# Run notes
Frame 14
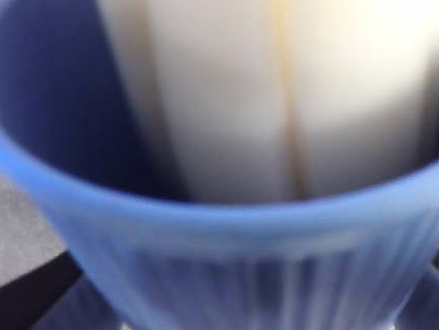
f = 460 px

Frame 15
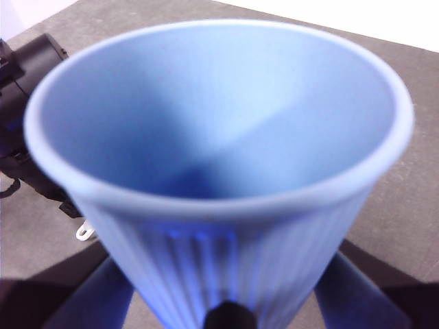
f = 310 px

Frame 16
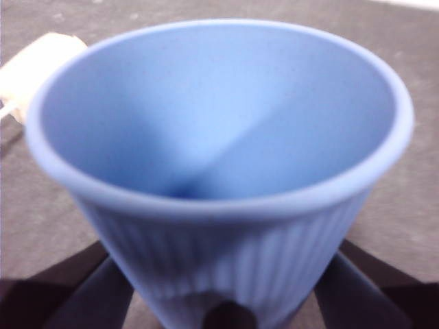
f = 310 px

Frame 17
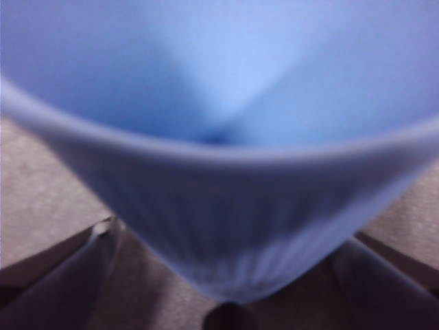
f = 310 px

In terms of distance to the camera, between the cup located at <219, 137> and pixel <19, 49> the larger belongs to the cup located at <219, 137>.
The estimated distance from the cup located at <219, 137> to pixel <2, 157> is 11.6 centimetres.
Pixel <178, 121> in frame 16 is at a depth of 11.3 centimetres.
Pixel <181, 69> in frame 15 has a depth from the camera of 10.6 centimetres.
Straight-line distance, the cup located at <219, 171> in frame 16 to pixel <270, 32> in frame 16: 5.6 centimetres.
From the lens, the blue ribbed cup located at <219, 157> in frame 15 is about 12.7 centimetres away.
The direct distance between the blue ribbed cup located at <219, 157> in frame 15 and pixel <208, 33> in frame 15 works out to 4.8 centimetres.
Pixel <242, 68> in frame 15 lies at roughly 10.7 centimetres from the camera.
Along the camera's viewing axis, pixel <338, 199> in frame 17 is 7.5 centimetres out.
